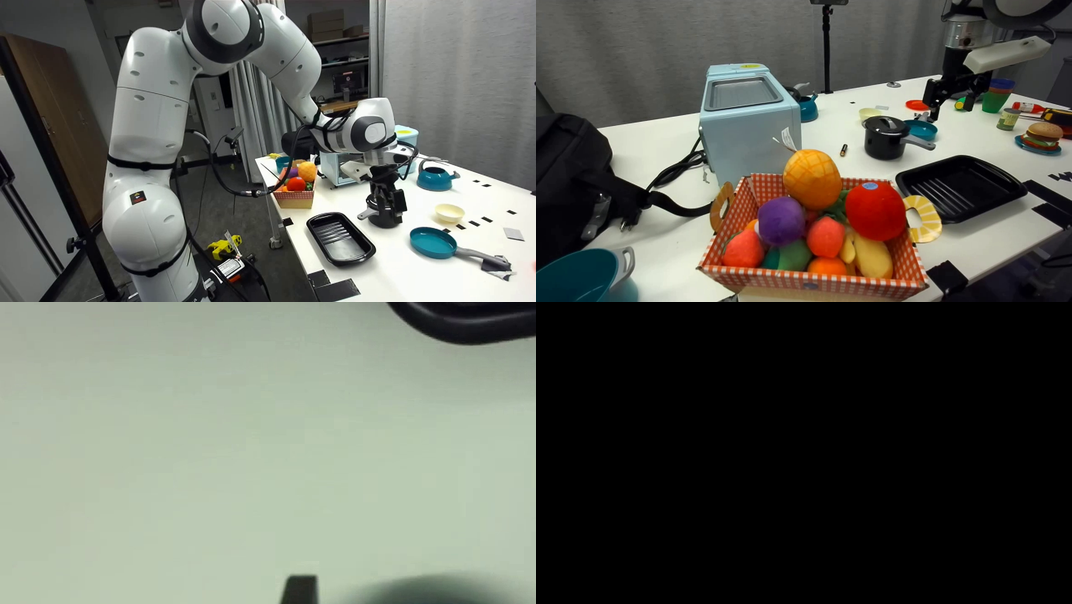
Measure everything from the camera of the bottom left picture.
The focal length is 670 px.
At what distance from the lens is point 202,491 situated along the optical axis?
0.302m

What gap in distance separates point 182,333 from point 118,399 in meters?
0.042

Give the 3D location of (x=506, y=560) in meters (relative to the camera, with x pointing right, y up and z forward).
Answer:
(0.101, -0.046, 0.273)

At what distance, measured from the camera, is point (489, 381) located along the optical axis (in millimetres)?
253

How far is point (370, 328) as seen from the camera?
0.854 ft

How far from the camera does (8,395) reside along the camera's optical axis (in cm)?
31.3

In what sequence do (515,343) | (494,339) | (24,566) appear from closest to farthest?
(494,339) → (515,343) → (24,566)

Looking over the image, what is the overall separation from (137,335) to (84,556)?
0.363 feet

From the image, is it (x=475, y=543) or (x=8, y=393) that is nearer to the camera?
(x=475, y=543)

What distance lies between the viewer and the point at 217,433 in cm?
29.1

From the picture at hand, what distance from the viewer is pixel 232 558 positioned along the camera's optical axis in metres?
0.309

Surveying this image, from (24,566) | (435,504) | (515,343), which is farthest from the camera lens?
(24,566)

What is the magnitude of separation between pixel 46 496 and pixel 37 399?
0.045 m

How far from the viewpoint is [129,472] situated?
1.011 ft

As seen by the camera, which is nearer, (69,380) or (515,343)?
(515,343)

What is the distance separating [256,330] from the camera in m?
0.273

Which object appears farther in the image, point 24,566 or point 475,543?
point 24,566

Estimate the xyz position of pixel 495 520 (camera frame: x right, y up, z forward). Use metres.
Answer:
(0.095, -0.028, 0.269)

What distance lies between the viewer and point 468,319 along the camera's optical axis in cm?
22.2

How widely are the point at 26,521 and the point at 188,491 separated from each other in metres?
0.084

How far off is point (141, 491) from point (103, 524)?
1.05 inches

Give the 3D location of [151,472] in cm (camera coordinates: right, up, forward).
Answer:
(-5.0, -0.9, 30.5)

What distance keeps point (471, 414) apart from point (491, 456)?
19 millimetres
